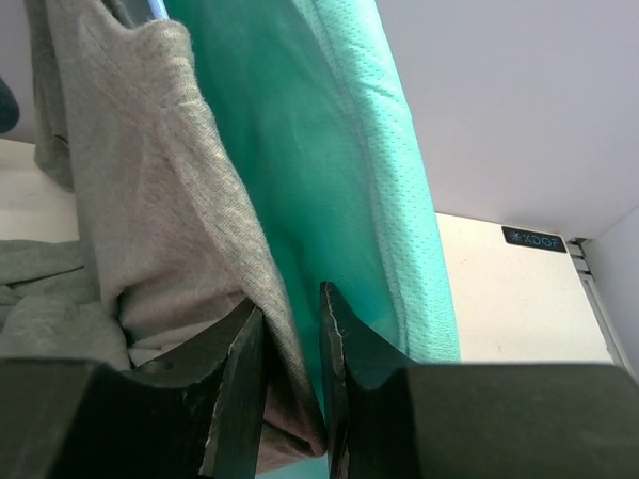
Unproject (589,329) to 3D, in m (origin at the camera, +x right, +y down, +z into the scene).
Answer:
(0.378, 0.126, 0.583)

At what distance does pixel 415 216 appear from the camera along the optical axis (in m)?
0.123

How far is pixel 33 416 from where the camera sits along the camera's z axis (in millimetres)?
32

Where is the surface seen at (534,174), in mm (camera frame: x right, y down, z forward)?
(302, -91, 587)

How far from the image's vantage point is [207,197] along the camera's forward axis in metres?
0.121

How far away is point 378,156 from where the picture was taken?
12.4 centimetres

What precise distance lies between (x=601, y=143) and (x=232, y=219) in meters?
0.586

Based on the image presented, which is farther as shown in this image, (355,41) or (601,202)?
(601,202)

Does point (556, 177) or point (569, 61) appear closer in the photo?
point (569, 61)

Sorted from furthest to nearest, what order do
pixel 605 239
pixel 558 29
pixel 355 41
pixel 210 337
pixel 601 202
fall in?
pixel 605 239 → pixel 601 202 → pixel 558 29 → pixel 355 41 → pixel 210 337

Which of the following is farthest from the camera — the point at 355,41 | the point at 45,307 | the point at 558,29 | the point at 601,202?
the point at 601,202

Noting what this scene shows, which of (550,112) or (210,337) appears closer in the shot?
(210,337)

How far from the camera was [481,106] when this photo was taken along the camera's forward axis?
0.497 m

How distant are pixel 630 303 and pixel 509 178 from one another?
26.9 cm

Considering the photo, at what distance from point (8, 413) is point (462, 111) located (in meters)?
0.538

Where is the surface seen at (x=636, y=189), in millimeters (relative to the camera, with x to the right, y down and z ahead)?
(461, -73, 609)

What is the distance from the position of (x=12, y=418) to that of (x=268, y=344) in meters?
0.093

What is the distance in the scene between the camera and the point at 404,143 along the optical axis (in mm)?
124

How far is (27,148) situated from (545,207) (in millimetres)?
738

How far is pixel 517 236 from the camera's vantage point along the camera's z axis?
2.163 ft

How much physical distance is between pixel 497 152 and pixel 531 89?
95 mm

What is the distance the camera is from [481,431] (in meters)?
0.031

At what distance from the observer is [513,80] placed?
1.540ft
